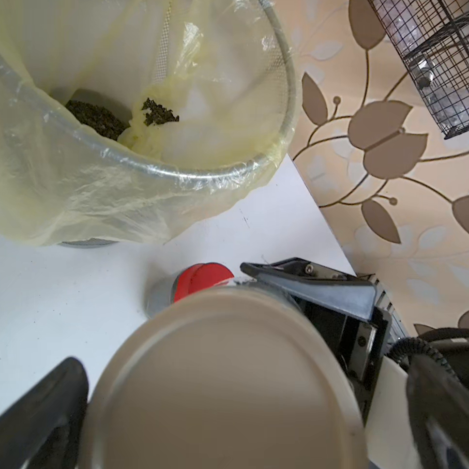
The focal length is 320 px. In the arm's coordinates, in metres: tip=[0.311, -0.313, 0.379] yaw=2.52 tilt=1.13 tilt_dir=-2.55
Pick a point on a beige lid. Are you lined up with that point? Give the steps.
Beige lid: pixel (224, 398)
Going straight down, the gripper lands at: (248, 374)
Offset right in the image ≈ -0.011 m
Offset up in the image ≈ -0.005 m
Image right, in the arm's axes = (cos(yaw), sin(yaw)) = (cos(2.52), sin(2.52)) = (-0.813, 0.582)
Image up, in the arm's axes = (-sin(yaw), cos(yaw)) = (-0.582, -0.813)
Move = offset right * image right + offset up * image up = -0.011 * (-0.813, 0.582) + (-0.005) * (-0.582, -0.813) = (0.012, -0.002) m
Goal = tip + move = (0.311, -0.313) + (0.012, -0.002) = (0.323, -0.315) m
Distance to move = sqrt(0.012^2 + (-0.002)^2) = 0.012 m
Lined up (within 0.02 m)? 0.012 < 0.02, so yes
